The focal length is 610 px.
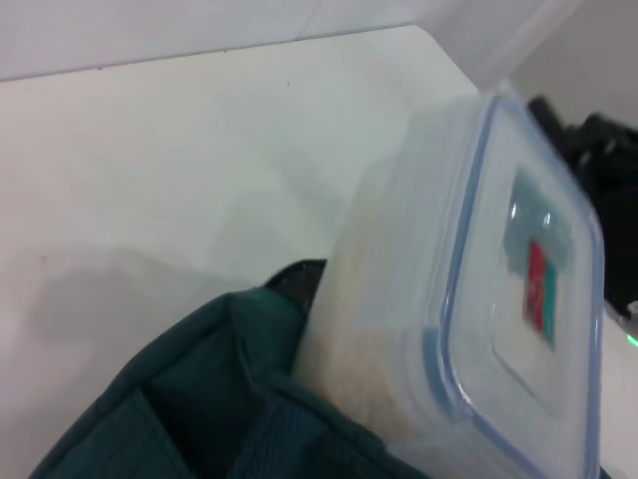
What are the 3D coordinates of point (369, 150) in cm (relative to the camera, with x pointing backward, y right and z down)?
(-60.5, 5.6, -9.2)

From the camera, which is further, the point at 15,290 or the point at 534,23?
the point at 534,23

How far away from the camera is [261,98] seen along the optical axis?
553 millimetres

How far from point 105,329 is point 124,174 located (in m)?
0.120

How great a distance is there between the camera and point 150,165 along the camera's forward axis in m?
0.437

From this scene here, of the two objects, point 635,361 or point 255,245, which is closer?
point 255,245

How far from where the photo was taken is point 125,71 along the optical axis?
47.5 cm

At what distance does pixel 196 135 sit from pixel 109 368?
21.0cm

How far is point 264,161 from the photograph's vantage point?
0.509 m

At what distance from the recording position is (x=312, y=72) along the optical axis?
623 mm

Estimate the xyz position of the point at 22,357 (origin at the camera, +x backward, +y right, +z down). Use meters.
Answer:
(-0.319, -0.151, 0.060)

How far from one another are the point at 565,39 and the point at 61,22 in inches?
48.95

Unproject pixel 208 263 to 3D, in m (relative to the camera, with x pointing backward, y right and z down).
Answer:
(-0.418, -0.072, 0.015)

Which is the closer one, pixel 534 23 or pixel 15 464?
pixel 15 464

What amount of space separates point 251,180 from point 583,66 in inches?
44.83

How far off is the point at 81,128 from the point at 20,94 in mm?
43

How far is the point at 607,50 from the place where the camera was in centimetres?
132.5

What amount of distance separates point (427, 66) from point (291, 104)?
282 mm

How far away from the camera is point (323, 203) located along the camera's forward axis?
0.522 metres

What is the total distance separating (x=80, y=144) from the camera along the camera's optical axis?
414 mm

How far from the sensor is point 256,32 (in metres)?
0.565

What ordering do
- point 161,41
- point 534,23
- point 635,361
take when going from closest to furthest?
point 161,41 < point 635,361 < point 534,23

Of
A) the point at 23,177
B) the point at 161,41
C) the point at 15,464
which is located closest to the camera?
the point at 15,464
